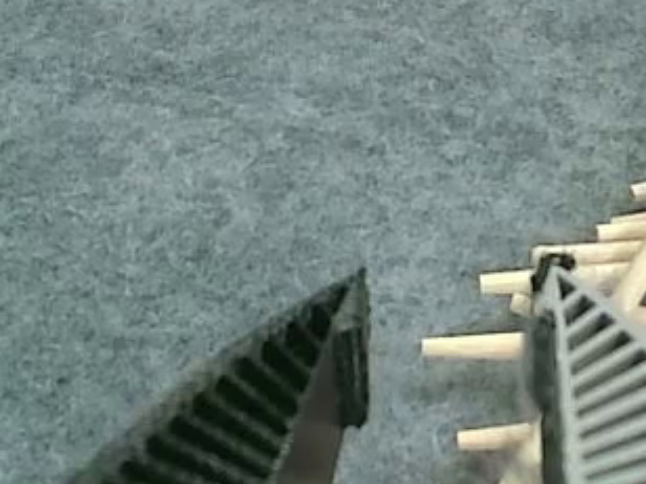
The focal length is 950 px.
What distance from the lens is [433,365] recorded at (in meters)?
0.207

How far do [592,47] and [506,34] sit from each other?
0.071ft

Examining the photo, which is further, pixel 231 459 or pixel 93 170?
pixel 93 170

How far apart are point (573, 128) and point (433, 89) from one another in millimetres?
36

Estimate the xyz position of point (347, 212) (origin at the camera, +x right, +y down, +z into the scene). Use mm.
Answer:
(6, -7, 223)

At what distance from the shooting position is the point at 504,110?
0.755 ft

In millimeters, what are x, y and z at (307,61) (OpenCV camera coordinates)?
(-4, -45, 238)

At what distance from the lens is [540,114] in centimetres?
22.9

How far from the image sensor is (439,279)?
0.704 feet

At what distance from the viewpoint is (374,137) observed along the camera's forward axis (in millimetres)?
231

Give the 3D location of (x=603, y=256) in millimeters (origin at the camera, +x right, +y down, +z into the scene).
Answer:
(59, 3, 200)

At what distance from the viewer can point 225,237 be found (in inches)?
8.69

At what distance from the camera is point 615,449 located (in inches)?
3.74

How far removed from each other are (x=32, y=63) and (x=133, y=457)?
0.542 feet

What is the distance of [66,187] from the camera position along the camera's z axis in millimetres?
226

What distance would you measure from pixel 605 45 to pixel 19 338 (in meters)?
0.154

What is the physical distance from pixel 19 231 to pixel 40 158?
0.019 m

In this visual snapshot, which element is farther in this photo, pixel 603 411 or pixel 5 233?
pixel 5 233

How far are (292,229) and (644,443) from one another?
0.440ft

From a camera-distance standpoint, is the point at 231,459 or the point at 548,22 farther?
the point at 548,22

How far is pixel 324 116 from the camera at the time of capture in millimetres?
233
